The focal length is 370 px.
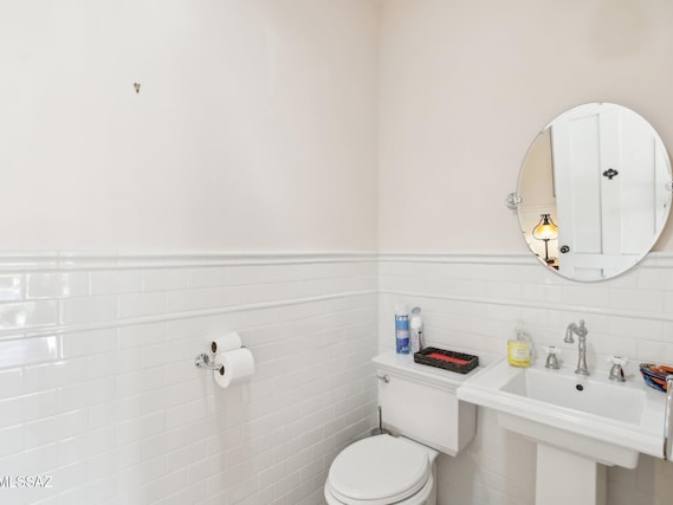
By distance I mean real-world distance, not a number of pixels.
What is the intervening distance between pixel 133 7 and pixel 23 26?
0.33 meters

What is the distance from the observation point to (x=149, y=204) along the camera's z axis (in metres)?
1.22

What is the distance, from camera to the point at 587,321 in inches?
58.0

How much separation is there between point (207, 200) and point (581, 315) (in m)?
1.53

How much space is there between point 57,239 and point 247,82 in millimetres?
917

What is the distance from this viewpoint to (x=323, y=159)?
1823mm

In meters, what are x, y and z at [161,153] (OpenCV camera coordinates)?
(-0.61, -0.34, 1.25)

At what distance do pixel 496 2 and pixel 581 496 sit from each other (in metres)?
1.99

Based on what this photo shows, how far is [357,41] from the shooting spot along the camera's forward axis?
6.61ft

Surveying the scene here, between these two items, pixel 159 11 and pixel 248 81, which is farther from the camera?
pixel 248 81

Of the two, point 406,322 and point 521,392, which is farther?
point 406,322

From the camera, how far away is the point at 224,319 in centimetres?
142

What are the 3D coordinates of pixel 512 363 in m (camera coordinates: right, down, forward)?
(0.73, 0.46, 1.54)

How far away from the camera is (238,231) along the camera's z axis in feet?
4.82

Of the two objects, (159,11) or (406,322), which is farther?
(406,322)

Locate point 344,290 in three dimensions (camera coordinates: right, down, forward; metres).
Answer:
(0.04, 0.20, 1.93)

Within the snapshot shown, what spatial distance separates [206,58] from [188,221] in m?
0.62

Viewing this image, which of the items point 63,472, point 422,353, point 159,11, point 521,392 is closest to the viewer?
point 63,472

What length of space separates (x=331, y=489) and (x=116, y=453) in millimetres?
776

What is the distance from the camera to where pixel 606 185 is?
145 centimetres

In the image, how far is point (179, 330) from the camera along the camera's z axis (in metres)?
1.29

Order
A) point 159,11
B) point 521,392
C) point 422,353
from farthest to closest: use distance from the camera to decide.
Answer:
point 422,353
point 521,392
point 159,11

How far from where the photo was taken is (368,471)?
4.81ft
